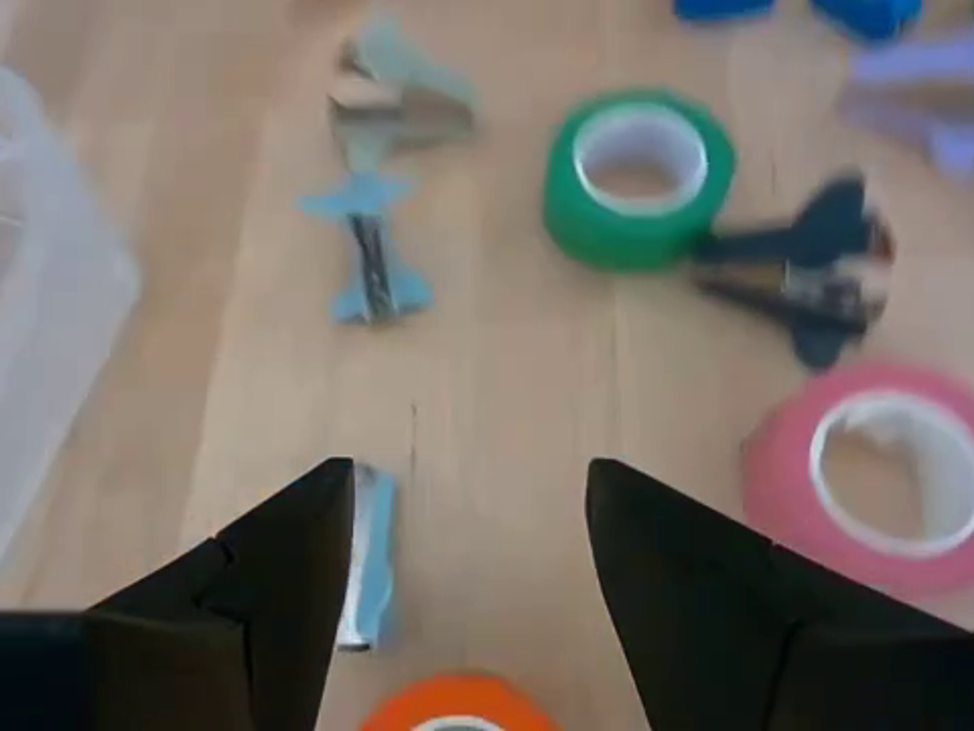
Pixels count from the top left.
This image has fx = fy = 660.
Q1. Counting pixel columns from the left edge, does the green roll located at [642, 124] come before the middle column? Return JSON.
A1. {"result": "no"}

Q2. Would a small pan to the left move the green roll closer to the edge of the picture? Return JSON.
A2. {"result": "yes"}

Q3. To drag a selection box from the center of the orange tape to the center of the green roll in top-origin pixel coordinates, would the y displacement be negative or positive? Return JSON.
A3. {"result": "negative"}

